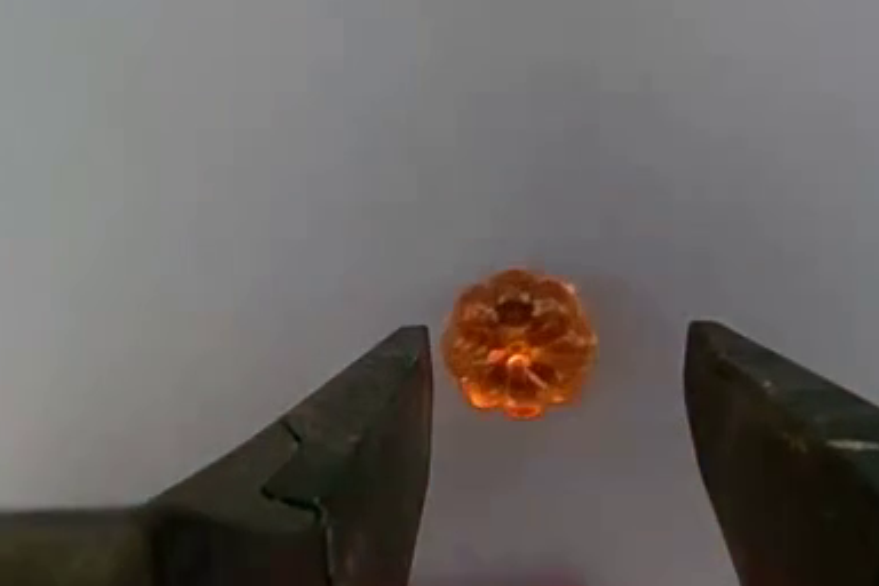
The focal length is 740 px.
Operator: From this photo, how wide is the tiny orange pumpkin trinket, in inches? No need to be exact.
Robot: 1
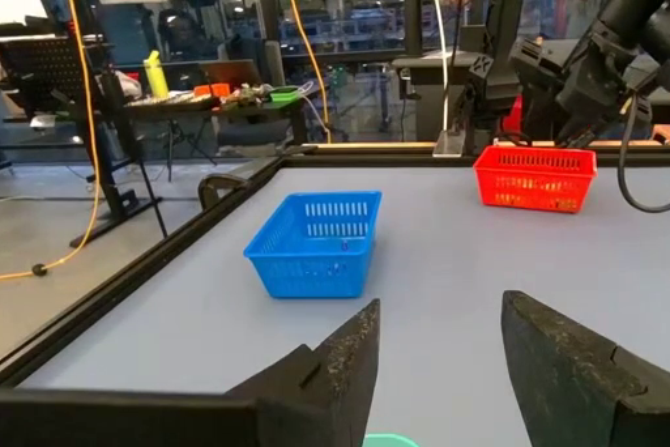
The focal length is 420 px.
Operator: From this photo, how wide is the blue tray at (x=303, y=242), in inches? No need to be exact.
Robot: 5
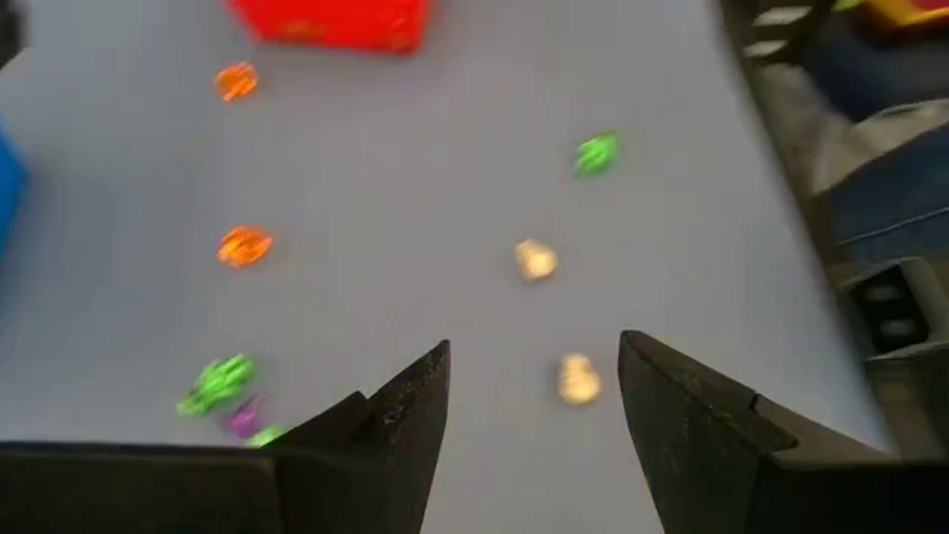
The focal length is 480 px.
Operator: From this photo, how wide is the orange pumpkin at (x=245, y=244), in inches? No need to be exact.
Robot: 1
